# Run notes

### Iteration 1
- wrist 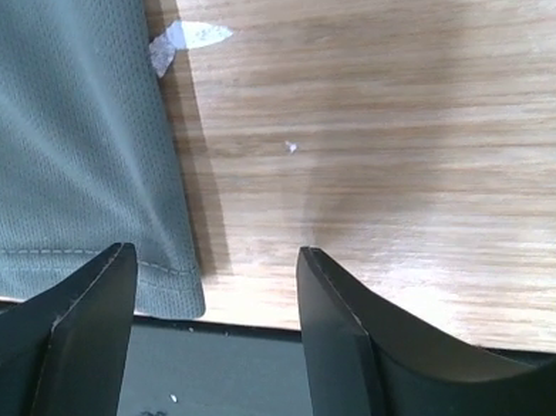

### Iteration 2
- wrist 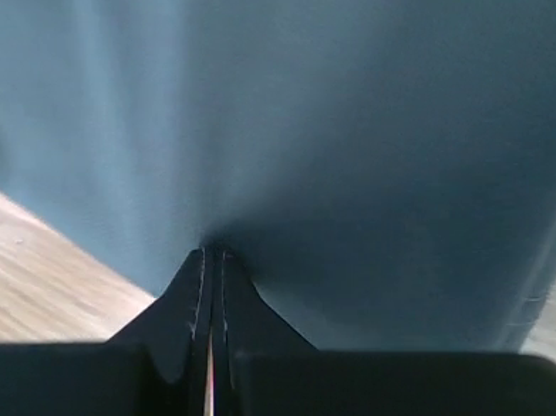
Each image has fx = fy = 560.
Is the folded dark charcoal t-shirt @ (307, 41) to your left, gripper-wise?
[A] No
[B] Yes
[A] No
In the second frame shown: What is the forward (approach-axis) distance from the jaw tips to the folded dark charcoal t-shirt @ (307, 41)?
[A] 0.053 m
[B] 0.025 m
[B] 0.025 m
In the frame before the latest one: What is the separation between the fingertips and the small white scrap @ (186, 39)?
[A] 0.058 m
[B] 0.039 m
[A] 0.058 m
